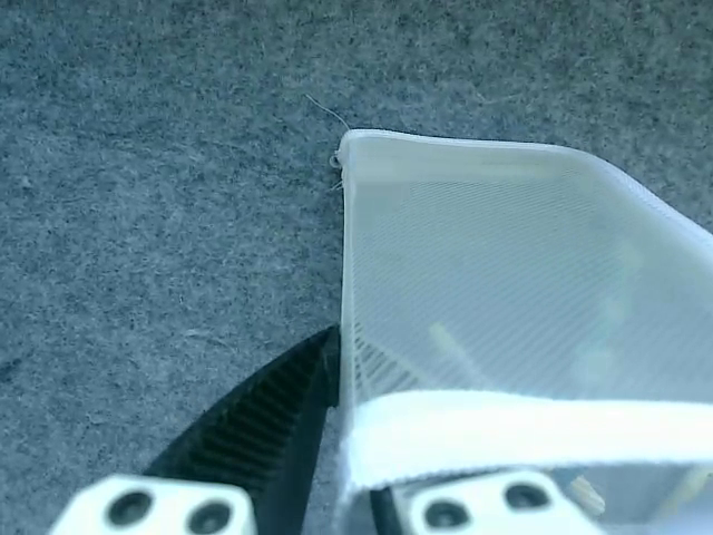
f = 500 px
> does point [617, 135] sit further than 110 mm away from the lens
yes
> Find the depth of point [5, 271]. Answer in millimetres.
I'd say 273 mm.
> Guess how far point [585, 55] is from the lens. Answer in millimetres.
Roughly 266 mm.
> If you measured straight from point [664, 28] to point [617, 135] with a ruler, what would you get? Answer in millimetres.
Best guess: 61 mm.
